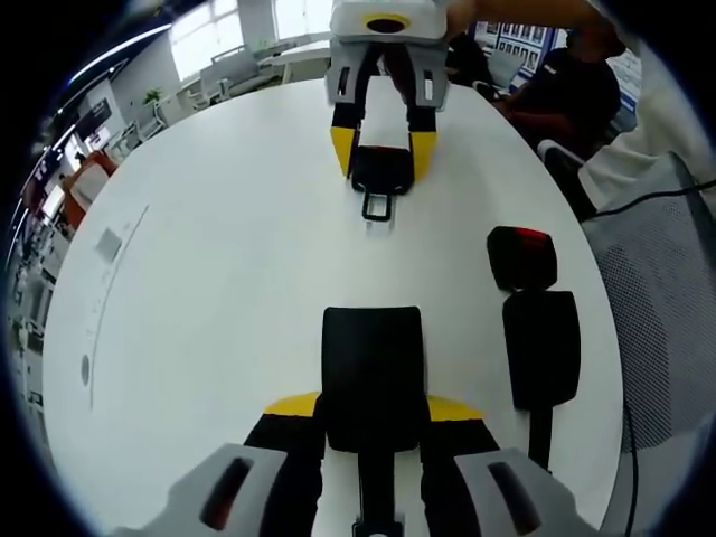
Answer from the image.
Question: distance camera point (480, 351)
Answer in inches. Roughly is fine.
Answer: 5 inches.

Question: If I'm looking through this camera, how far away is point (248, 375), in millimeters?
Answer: 126 millimeters.

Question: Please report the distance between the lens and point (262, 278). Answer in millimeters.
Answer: 157 millimeters.

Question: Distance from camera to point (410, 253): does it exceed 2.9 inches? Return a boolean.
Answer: True

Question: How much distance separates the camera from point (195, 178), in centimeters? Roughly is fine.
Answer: 22 centimeters.

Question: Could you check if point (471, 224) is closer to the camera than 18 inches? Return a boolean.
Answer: True

